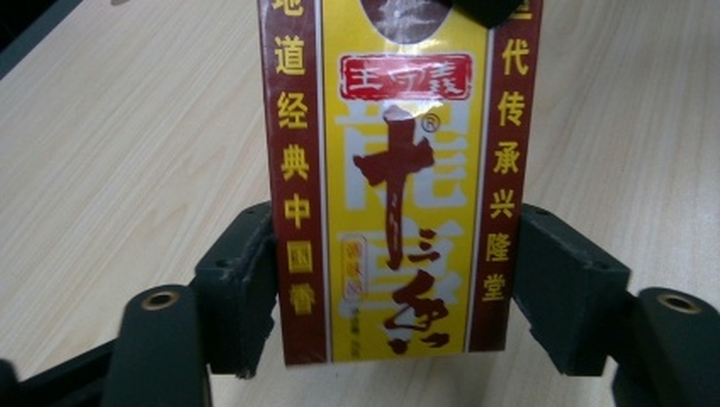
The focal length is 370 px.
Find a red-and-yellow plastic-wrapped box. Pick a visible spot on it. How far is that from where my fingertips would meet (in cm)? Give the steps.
Where the fingertips would meet: at (391, 228), depth ≈ 11.4 cm
Red-and-yellow plastic-wrapped box: at (398, 83), depth ≈ 7.1 cm
Ahead = object depth - fingertip depth = 7.1 - 11.4 = -4.3 cm
Right of the fingertips ≈ -0.2 cm
Down from the fingertips ≈ -3.1 cm
Distance = sqrt(ahead^2 + right^2 + down^2) = sqrt((-4.3)^2 + (-0.2)^2 + (-3.1)^2) = 5.3 cm
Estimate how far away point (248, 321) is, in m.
0.065
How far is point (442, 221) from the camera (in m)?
0.080
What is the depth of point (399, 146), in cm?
7.4
